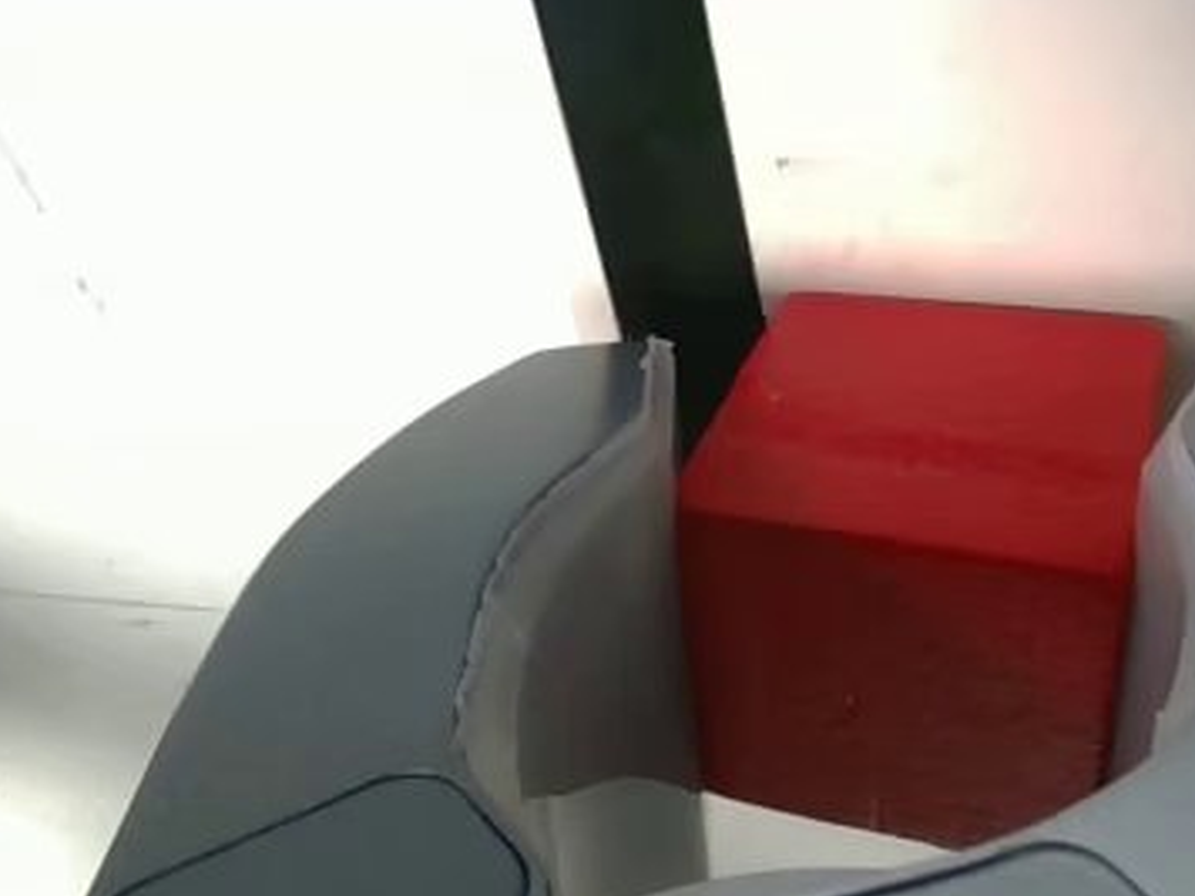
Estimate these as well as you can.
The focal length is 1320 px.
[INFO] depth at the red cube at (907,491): 12 cm.
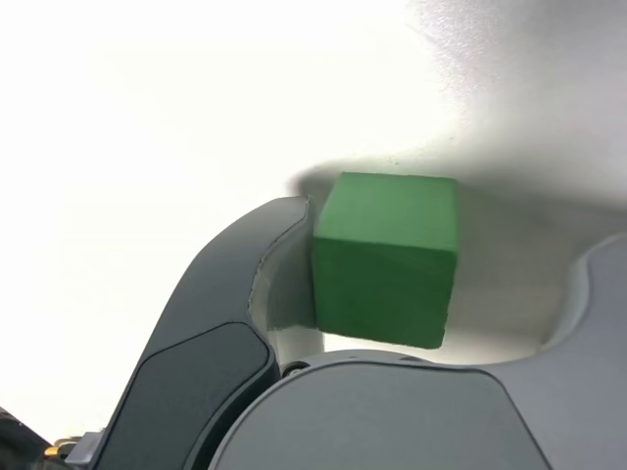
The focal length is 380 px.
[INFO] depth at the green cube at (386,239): 10 cm.
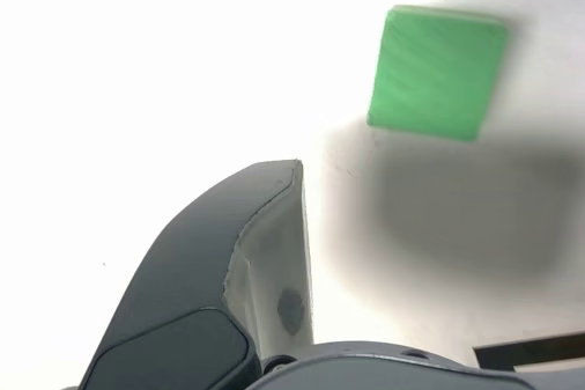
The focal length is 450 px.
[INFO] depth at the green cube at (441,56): 18 cm.
